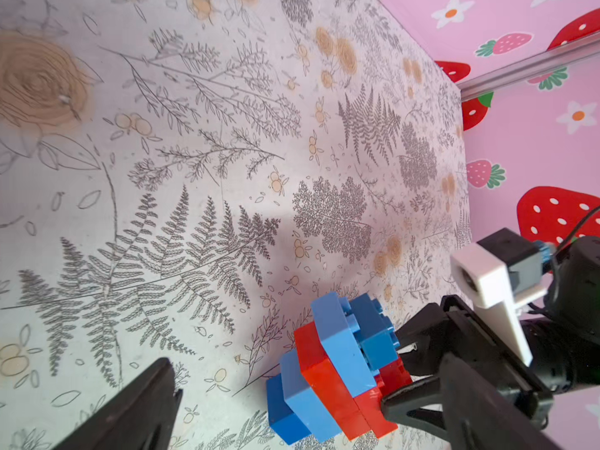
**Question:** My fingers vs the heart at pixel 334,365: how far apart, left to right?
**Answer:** right: 1.4 cm

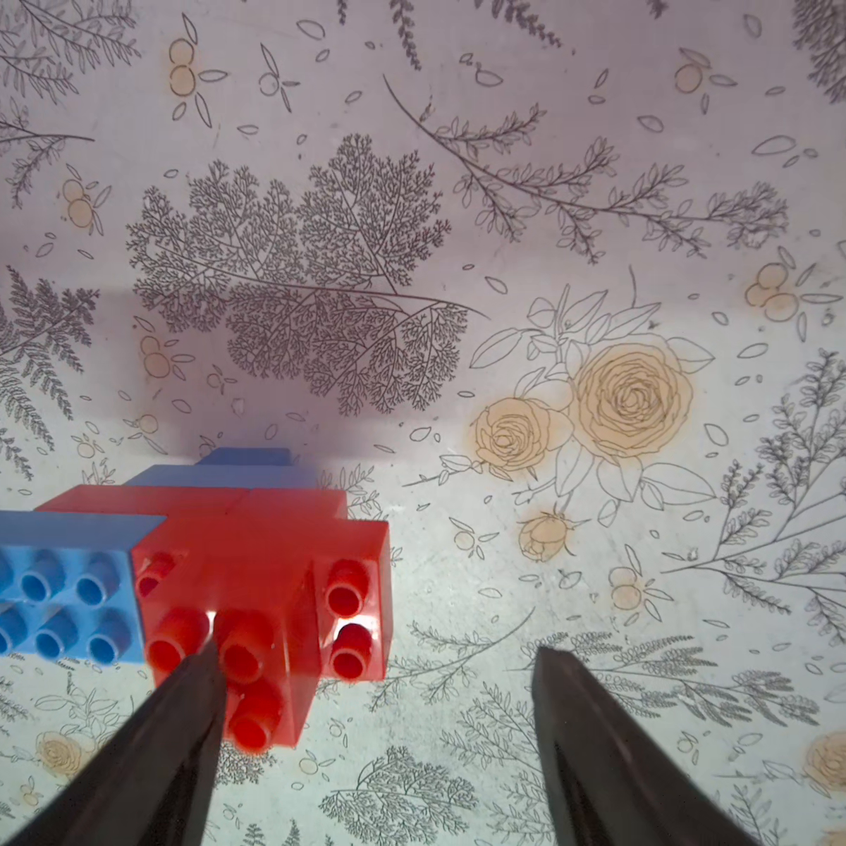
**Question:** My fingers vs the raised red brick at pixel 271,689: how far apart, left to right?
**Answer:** left: 2.6 cm

